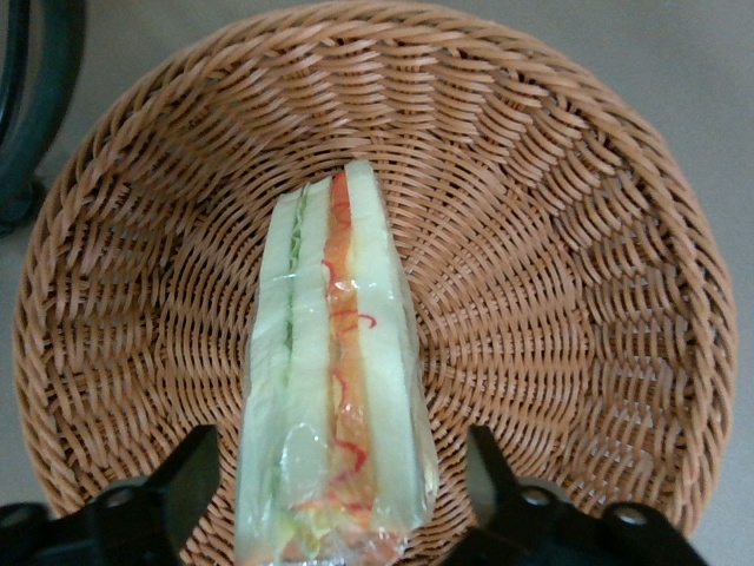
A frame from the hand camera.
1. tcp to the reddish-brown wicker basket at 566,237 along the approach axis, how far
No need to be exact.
I'd say 0.06 m.
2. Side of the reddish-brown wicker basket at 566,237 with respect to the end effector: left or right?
For the reddish-brown wicker basket at 566,237, it's right.
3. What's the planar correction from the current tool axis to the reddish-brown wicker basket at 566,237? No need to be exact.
It's 0.10 m right and 0.07 m up.
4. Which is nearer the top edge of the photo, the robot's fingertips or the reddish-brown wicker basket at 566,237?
The reddish-brown wicker basket at 566,237 is nearer the top of the photo than the robot's fingertips.
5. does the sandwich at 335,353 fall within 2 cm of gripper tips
Nope.
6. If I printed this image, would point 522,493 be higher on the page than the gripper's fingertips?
Nope.
